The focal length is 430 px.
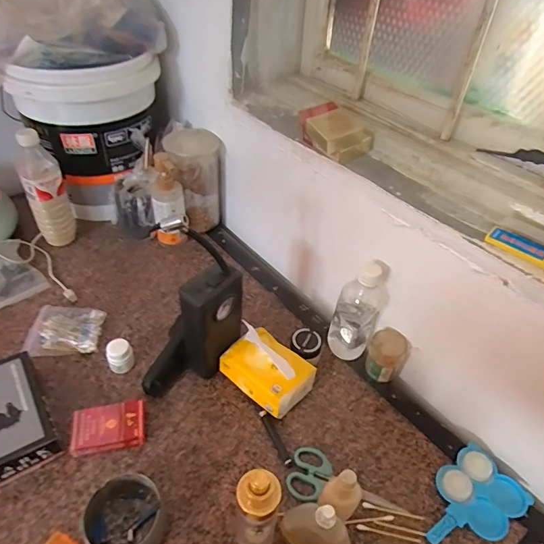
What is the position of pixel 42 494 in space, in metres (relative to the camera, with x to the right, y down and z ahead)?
(-0.282, 0.273, 0.532)

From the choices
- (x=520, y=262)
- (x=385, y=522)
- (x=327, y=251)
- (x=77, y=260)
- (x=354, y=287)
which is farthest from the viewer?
(x=77, y=260)

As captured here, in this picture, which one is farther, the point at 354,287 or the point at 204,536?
the point at 354,287

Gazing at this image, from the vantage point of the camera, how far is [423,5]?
0.586m

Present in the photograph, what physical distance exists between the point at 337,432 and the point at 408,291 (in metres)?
0.221

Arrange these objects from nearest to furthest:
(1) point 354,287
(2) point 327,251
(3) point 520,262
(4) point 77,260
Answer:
(3) point 520,262
(1) point 354,287
(2) point 327,251
(4) point 77,260

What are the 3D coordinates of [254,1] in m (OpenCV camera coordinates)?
(-0.027, -0.418, 0.667)

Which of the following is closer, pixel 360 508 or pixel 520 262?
pixel 520 262

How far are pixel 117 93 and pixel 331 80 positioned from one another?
0.374 meters

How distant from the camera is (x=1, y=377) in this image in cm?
58.3

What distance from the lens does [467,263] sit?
0.510m

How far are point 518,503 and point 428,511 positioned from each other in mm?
116

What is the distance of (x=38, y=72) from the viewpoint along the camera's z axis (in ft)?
2.149

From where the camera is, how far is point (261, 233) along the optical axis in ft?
2.815

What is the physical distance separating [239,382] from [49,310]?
0.342m

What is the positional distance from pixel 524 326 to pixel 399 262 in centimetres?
17.1

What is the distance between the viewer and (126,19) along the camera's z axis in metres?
0.705

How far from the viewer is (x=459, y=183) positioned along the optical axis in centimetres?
54.8

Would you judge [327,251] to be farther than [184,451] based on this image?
Yes

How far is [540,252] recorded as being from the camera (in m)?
0.466

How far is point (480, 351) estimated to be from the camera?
55.7 cm

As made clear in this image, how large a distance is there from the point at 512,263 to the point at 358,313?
253 millimetres

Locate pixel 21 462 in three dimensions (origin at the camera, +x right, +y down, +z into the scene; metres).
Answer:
(-0.302, 0.230, 0.523)
